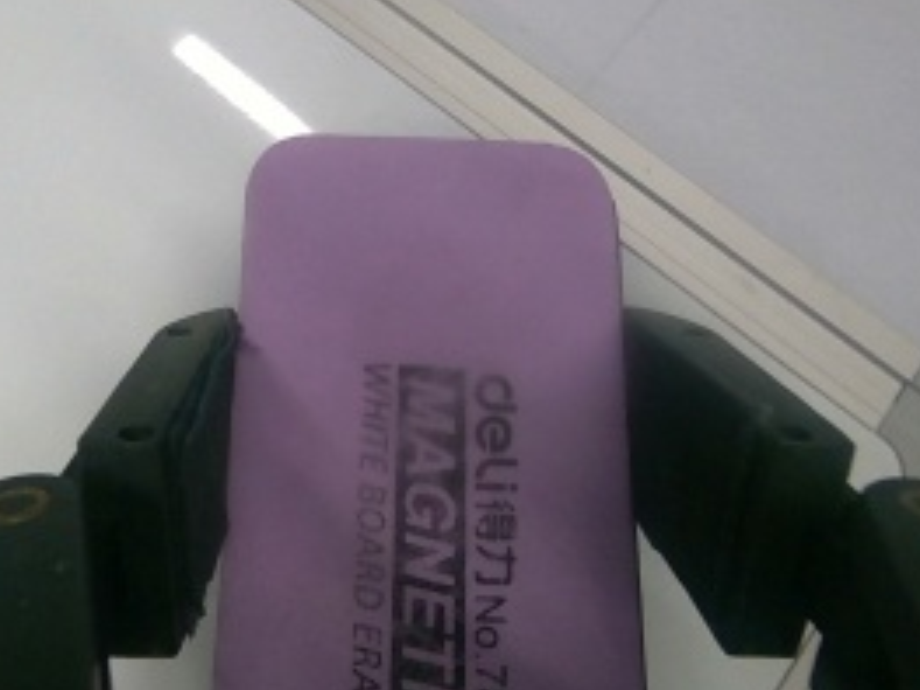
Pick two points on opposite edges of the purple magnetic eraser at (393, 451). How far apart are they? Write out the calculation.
Physical span ~ 4.4 cm
Opposite edges: (232, 451), (624, 451)
Apparent span = 624 - 232 = 392 px
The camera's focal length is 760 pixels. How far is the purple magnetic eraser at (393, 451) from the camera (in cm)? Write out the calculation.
Distance = focal length * physical span / apparent span = 760 * 4.4 / 392 = 8.5 cm
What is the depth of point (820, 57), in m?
0.155
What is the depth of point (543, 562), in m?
0.081
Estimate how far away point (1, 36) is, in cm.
14.0
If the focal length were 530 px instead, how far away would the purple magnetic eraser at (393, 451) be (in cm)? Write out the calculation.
Distance = focal length * physical span / apparent span = 530 * 4.4 / 392 = 5.9 cm
